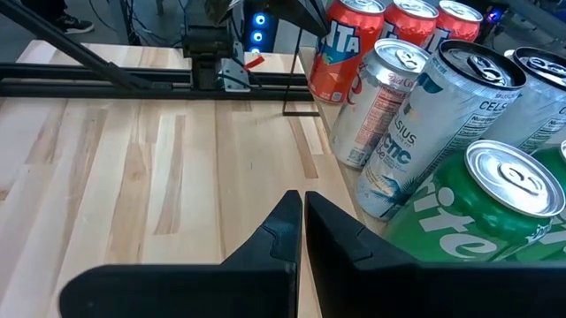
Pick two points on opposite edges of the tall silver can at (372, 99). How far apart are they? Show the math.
Real size ≈ 12.8 cm
Edge pixels: (339, 159), (405, 41)
Size in pixels = √((405 - 339)² + (159 - 41)²) = 135 px
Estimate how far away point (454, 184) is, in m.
0.17
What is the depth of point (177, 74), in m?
0.57
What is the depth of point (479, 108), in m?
0.17
